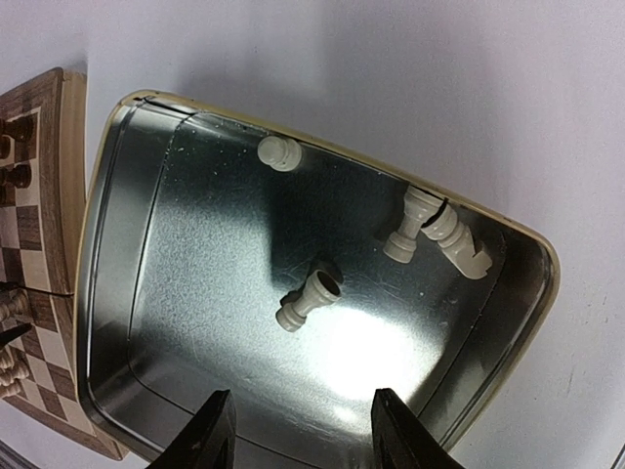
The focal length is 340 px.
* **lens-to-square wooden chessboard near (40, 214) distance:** 16.7 centimetres
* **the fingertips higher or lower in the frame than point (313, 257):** Lower
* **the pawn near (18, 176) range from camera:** 16.0 centimetres
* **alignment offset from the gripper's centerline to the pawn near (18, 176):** Left: 18.5 centimetres; up: 5.1 centimetres
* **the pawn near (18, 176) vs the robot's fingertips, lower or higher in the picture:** Higher
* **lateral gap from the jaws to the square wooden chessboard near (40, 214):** Left: 16.6 centimetres
